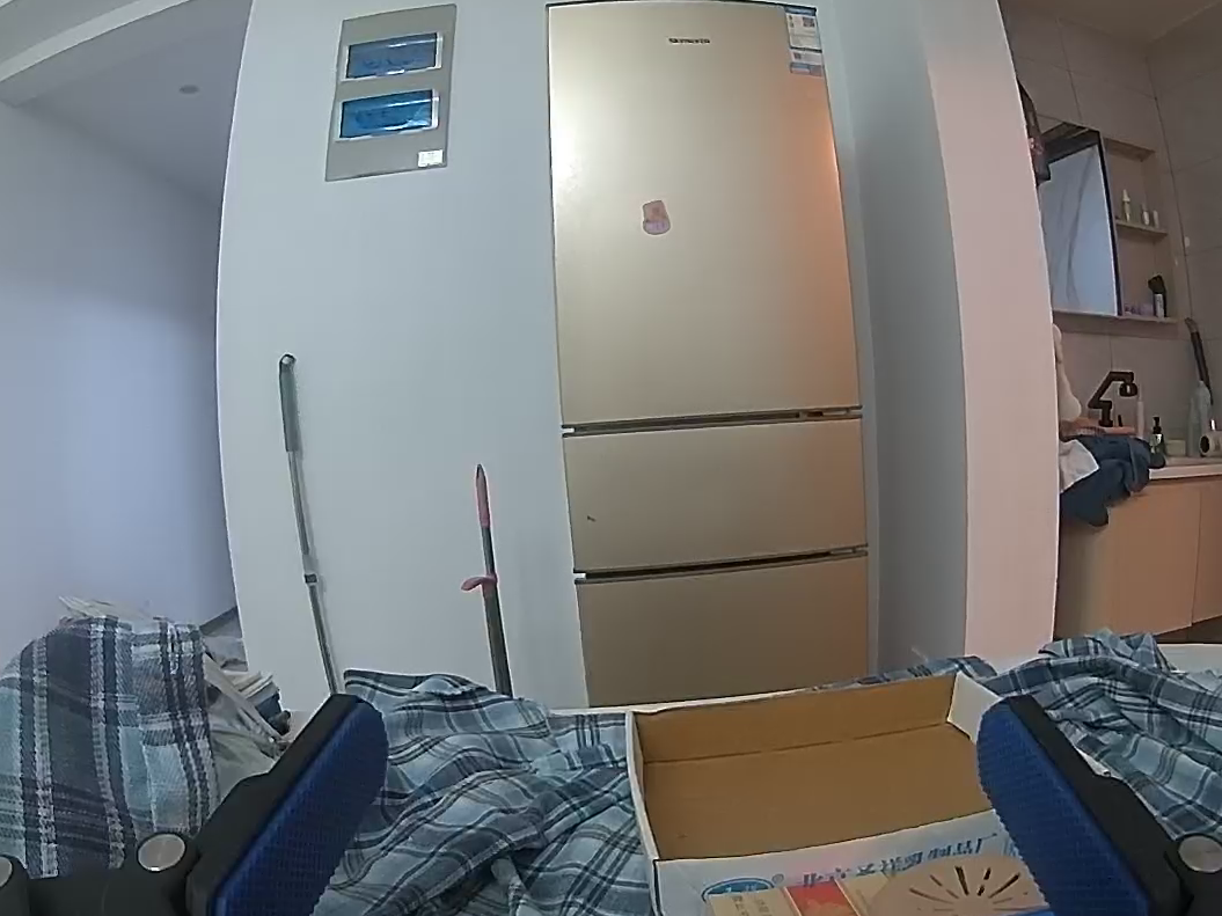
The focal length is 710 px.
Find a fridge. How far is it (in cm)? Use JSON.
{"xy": [707, 351], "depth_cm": 118.8}
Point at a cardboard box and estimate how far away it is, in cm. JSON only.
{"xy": [861, 781], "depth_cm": 41.0}
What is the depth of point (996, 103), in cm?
129.6
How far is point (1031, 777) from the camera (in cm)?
8.8
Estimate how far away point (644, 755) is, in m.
0.452
